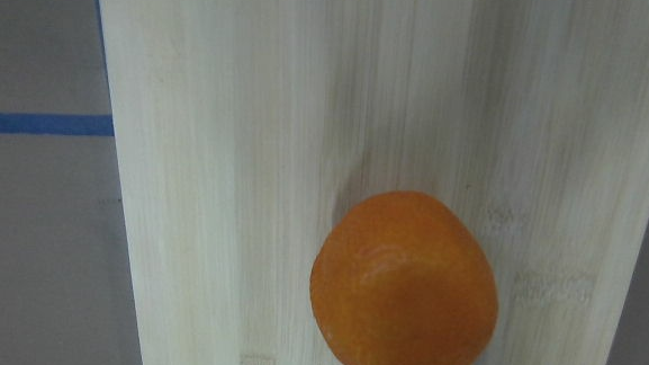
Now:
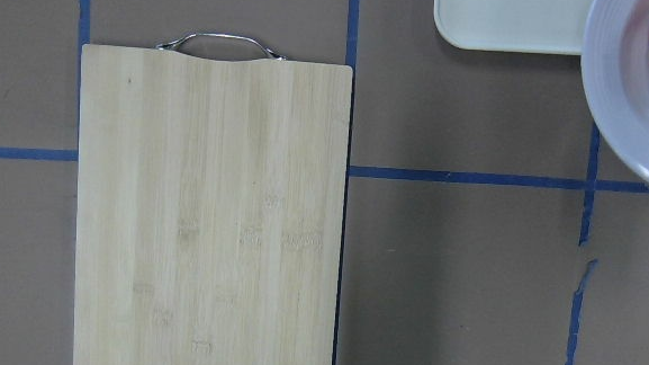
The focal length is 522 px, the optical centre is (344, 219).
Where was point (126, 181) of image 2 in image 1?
[213, 185]
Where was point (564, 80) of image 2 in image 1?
out of view
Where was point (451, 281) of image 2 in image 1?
out of view
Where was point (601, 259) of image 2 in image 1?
out of view
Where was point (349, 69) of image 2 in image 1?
out of view
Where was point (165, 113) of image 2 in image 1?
[284, 41]
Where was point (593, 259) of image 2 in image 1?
out of view
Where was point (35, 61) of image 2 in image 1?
out of view
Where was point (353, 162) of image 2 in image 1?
out of view
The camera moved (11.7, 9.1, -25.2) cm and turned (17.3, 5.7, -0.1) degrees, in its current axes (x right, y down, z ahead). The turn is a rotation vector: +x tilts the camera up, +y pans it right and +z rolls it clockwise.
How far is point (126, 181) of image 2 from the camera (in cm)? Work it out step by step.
Same point in image 1: (213, 185)
Lens distortion: small
With the camera's turn undone = (213, 185) rotated by (-17.3, -5.7, 0.1) degrees = (151, 346)
Shift in y = 346 − 181 = 165 px
Pixels from centre = 346 − 219 = 127 px
Depth = (focal length × move down − pixels from centre × move ahead) / shift = (522 × 9.1 − 127 × (-25.2)) / 165 = (4750.2 − (-3200.4)) / 165 = 7950.6 / 165 = 48.2 cm
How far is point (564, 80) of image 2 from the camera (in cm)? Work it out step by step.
Same point in image 1: out of view, so can't triangulate
Estimated depth ≈ 49.4 cm
